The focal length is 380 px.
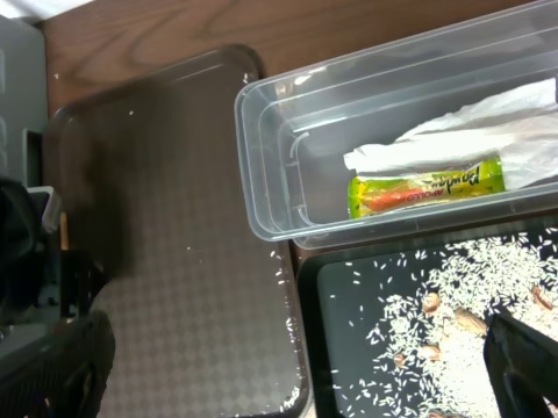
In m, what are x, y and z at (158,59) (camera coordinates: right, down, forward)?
(-0.149, -0.186, 0.472)

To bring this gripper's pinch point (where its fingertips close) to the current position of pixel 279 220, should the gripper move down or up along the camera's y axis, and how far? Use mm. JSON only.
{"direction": "up", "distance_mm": 25}

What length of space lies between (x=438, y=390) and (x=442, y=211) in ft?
0.527

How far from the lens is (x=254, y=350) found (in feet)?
1.255

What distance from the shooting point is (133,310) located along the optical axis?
1.417ft

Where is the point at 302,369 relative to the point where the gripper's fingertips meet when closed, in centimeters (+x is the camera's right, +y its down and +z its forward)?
(2.0, 12.2, 27.0)

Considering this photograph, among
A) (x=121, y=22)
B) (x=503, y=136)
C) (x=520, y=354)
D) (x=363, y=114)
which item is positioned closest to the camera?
(x=520, y=354)

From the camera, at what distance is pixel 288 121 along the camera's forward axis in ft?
1.249

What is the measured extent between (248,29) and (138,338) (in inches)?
14.72

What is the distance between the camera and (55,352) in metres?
0.075

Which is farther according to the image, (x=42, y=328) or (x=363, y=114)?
(x=42, y=328)

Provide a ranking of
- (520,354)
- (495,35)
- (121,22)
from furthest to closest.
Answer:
(121,22) > (495,35) > (520,354)

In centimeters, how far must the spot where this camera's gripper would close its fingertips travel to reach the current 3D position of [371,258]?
27.9

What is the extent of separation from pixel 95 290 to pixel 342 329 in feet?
0.881

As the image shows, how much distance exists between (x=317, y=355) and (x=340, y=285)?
0.071 m

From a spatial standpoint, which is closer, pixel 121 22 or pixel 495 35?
pixel 495 35

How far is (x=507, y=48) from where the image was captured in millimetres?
309

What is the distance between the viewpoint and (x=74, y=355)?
0.081 metres

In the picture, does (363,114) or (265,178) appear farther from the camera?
(363,114)

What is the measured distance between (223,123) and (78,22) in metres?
0.282

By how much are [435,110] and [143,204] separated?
0.335m

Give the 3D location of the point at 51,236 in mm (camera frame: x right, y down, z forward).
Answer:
(-213, 26, 362)

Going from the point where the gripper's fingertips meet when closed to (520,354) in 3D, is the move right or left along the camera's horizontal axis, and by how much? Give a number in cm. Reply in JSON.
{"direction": "right", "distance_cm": 4.9}

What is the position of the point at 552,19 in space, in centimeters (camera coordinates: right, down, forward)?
(20.9, -14.5, 27.6)

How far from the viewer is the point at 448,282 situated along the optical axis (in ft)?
1.102

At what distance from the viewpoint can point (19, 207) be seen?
11.97 inches

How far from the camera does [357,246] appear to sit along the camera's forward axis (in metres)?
0.366
